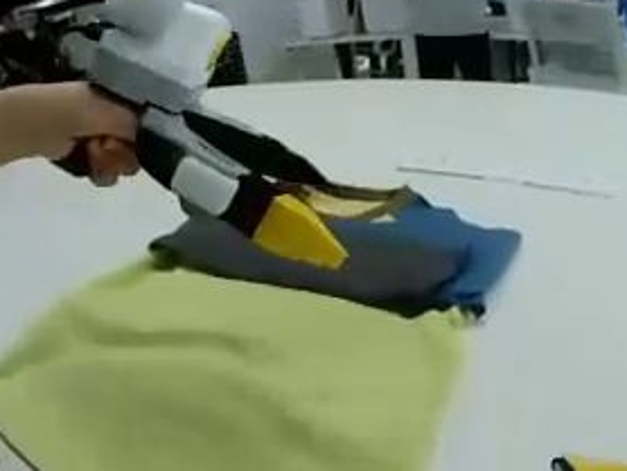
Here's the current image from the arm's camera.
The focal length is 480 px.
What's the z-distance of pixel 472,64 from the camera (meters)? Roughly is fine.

2.05 m

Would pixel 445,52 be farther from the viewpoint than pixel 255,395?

Yes

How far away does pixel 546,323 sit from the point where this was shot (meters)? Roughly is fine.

0.32 m

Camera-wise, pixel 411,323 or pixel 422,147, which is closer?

Pixel 411,323

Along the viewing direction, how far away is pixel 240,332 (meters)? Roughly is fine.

0.36 m

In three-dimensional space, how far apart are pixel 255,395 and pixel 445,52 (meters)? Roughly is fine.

2.09 m

